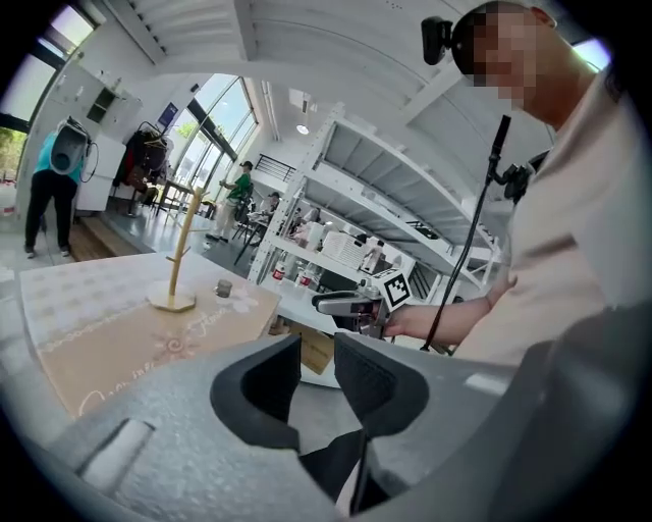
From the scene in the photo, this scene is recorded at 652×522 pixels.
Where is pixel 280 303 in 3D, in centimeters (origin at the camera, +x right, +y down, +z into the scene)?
(-26.6, 27.6, 91.5)

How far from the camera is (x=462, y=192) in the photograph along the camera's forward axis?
161.7 centimetres

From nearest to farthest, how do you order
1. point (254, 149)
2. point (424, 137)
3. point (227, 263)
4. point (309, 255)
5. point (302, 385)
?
point (309, 255) → point (302, 385) → point (424, 137) → point (227, 263) → point (254, 149)

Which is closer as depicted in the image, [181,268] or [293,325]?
[181,268]

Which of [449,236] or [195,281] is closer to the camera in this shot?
[195,281]

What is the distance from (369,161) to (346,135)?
29.2 cm

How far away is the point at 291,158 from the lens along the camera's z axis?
19.322 ft

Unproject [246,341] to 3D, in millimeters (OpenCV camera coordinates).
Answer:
(-218, 231, 376)

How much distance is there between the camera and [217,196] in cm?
498.6

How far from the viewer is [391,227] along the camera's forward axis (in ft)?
3.622

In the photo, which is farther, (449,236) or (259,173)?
(259,173)

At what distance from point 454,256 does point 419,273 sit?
2328mm

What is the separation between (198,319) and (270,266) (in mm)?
1010

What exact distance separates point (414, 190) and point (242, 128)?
21.811ft

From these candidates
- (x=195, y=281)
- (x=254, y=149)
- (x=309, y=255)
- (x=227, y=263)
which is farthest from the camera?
(x=254, y=149)

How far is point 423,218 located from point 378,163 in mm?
889

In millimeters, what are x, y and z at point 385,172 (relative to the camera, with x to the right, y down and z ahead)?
(508, -707, 1119)

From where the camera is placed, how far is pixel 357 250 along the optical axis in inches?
45.34

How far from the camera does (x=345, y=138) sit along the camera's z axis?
0.930 metres

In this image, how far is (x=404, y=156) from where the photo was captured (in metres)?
0.846

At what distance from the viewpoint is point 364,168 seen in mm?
1207

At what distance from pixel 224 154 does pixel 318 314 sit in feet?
20.521

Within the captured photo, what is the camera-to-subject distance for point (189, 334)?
0.939 feet
